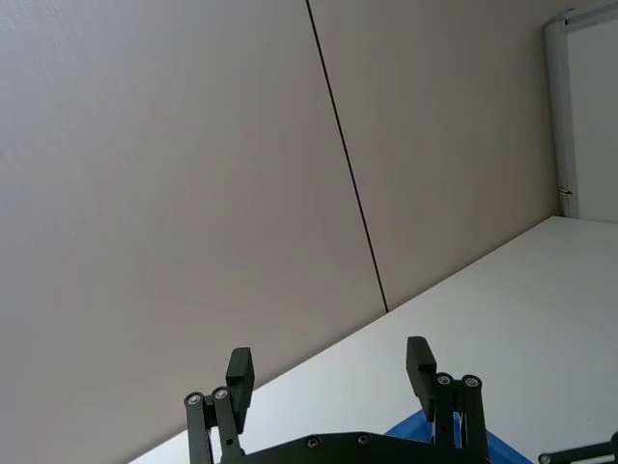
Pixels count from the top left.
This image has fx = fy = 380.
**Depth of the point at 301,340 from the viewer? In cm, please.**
55.5 centimetres

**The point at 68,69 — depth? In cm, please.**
38.3 centimetres

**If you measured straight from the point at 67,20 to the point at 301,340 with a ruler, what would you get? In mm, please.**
473 millimetres

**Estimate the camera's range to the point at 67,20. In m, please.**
0.377 metres

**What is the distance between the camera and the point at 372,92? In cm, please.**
54.7 centimetres

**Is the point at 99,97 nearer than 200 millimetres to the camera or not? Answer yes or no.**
No

